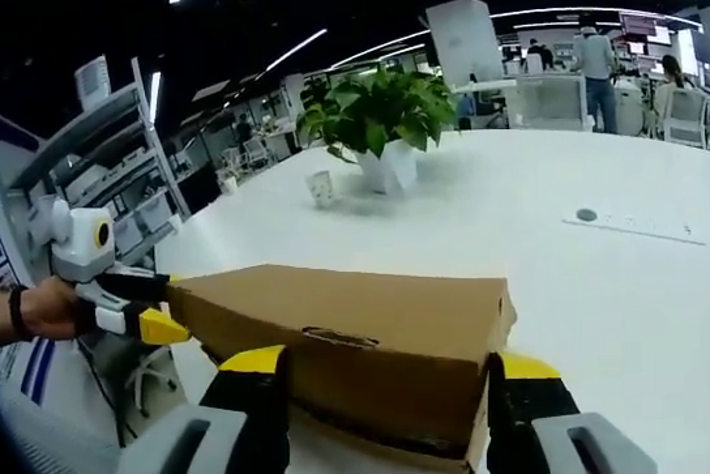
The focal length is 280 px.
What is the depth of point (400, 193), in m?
0.670
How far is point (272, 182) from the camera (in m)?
1.221
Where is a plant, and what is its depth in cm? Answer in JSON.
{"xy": [389, 105], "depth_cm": 56.6}
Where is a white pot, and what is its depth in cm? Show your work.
Pixel: (389, 175)
Edge pixels: (364, 176), (415, 160)
Apparent size = √((415 − 364)² + (176 − 160)²) = 53 px
Real size ≈ 13.5 cm
Depth = focal length × real size ÷ apparent size = 280 × 13.5 ÷ 53 = 71.3 cm
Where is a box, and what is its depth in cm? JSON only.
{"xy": [389, 349], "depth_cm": 9.4}
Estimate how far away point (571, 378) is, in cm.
19.0
